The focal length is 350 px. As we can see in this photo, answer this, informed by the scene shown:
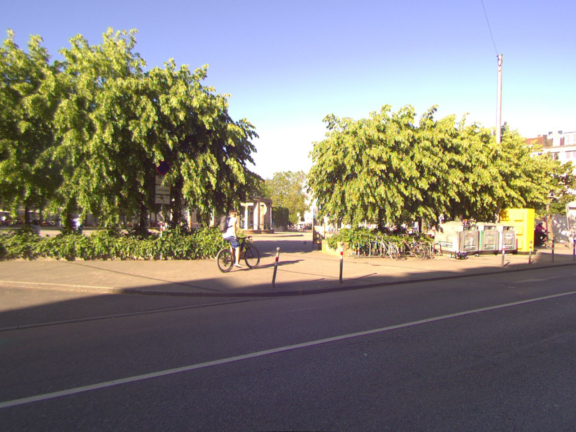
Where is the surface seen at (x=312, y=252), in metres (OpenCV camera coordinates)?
(1.16, 1.62, 16.52)

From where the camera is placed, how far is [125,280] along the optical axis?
885 cm

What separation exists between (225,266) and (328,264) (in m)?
3.52

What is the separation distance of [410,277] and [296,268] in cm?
360

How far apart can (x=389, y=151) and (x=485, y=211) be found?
8151 mm

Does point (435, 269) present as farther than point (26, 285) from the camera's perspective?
Yes

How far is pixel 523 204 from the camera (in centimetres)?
2193

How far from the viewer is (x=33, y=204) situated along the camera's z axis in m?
13.0

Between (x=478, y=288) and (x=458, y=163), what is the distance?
11.7 m

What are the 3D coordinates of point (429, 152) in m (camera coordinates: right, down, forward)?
(6.53, -2.81, 16.30)

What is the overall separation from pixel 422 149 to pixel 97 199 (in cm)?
1384

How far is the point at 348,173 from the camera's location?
54.3 ft

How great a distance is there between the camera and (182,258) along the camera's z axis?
13.1 m

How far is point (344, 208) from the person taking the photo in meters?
16.7

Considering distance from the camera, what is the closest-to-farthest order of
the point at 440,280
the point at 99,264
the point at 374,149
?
the point at 440,280 → the point at 99,264 → the point at 374,149

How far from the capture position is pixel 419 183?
15.7 m

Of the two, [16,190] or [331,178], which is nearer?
[16,190]

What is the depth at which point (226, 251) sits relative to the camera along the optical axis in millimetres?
10999

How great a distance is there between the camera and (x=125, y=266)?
437 inches

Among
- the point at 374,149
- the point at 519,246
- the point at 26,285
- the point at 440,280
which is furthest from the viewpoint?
the point at 519,246

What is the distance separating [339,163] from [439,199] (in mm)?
5201

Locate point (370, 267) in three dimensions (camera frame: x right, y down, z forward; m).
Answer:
(2.81, 1.68, 11.98)
